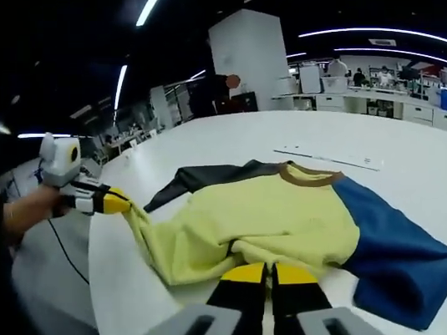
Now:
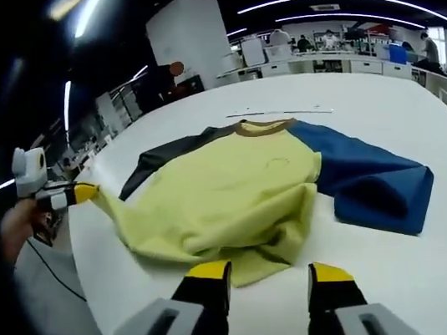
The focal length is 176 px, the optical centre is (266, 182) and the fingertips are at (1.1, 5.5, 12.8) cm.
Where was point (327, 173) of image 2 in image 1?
[361, 250]
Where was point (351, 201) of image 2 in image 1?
[374, 288]
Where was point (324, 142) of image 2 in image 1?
[366, 211]
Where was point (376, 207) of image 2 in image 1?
[395, 299]
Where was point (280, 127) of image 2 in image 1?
[326, 181]
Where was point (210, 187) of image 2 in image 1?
[241, 232]
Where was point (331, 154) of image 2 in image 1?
[370, 230]
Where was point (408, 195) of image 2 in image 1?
[427, 294]
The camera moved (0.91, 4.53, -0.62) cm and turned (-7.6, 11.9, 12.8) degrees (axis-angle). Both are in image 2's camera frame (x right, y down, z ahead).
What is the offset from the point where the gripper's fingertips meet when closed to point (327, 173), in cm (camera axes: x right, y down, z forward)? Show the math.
In image 1: (361, 250)
Lens distortion: too large to triangulate
Depth by eye ≈ 20.3 cm
Right of the camera ≈ 7.3 cm
Down from the camera ≈ -1.1 cm
From the fingertips = (right, down, depth) - fingertips = (7.3, -1.1, 20.3) - (1.1, 5.5, 12.8) = (6.2, -6.6, 7.5) cm
Would closing now pinch that exact spot? no
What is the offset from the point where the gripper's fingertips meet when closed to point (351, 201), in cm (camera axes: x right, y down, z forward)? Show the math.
In image 1: (374, 288)
Lens distortion: too large to triangulate
Depth by eye ≈ 17.3 cm
Right of the camera ≈ 9.1 cm
Down from the camera ≈ 2.1 cm
From the fingertips = (right, down, depth) - fingertips = (9.1, 2.1, 17.3) - (1.1, 5.5, 12.8) = (8.0, -3.4, 4.5) cm
Would closing now pinch that exact spot? no
